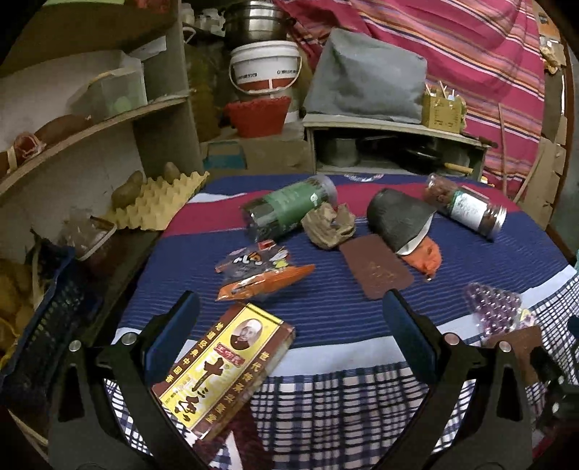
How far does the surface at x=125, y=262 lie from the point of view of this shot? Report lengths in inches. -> 15.6 in
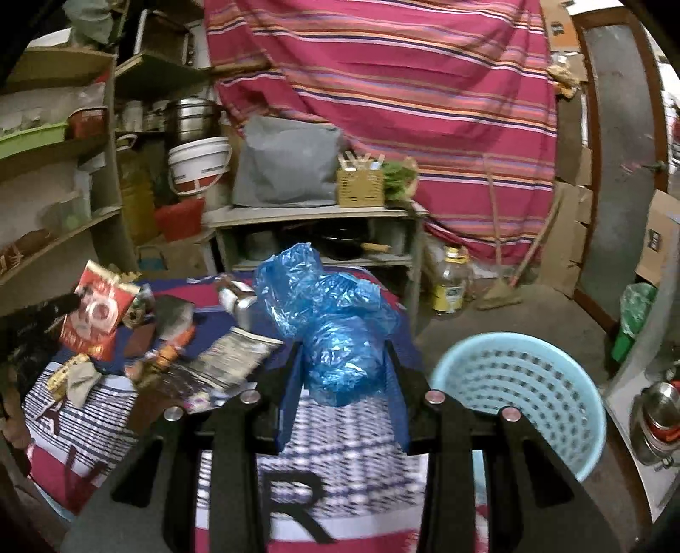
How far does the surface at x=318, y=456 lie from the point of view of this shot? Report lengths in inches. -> 8.2 in
